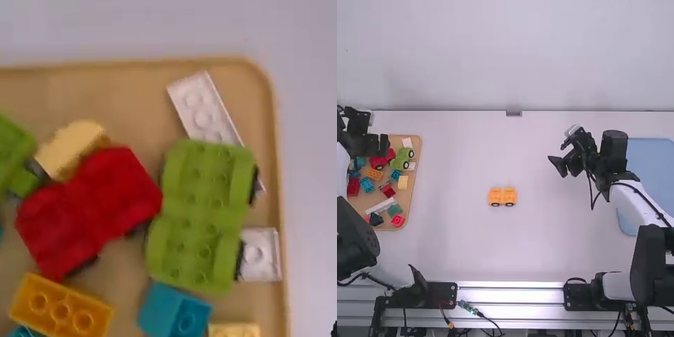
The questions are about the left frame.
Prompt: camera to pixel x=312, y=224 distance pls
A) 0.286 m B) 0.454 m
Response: A)

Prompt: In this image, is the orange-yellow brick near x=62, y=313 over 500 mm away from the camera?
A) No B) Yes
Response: A)

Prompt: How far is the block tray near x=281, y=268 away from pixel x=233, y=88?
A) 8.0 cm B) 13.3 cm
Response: B)

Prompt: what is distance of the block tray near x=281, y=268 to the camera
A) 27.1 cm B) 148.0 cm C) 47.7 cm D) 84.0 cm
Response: A)

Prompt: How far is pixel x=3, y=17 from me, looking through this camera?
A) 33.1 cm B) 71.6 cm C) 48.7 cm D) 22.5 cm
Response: A)

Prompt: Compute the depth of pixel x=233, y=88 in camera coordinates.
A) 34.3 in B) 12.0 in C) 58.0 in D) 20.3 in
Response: B)

